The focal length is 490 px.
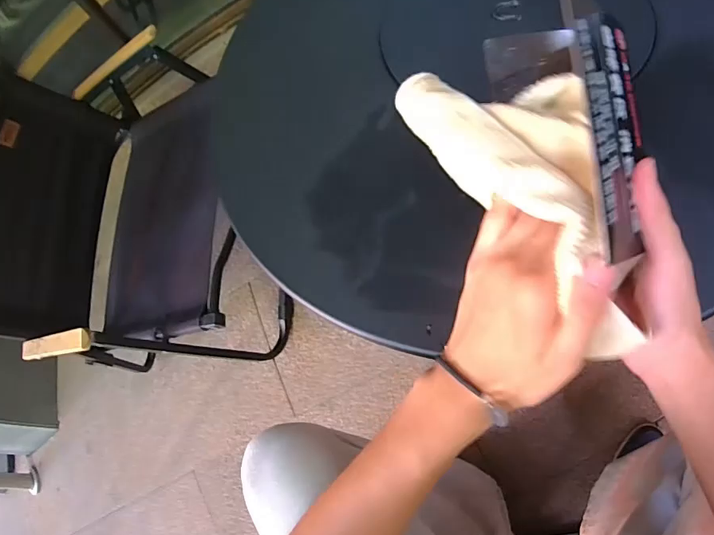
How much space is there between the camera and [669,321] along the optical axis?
0.762 ft

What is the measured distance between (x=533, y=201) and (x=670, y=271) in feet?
0.291

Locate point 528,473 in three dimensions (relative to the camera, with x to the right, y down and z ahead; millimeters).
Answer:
(290, 371, 781)

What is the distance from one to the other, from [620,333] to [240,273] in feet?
3.094

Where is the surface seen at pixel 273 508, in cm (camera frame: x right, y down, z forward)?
(-7.8, 18.4, 35.4)

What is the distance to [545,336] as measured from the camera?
0.238 metres

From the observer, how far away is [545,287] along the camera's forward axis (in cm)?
23.9

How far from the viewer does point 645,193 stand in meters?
0.227

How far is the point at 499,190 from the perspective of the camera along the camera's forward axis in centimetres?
25.7

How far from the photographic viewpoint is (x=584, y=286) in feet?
0.742

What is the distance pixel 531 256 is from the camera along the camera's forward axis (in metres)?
0.251

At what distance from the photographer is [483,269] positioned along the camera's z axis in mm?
281

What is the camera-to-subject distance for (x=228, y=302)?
41.62 inches

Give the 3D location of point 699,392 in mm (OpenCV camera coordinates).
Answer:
(201, 76, 233)
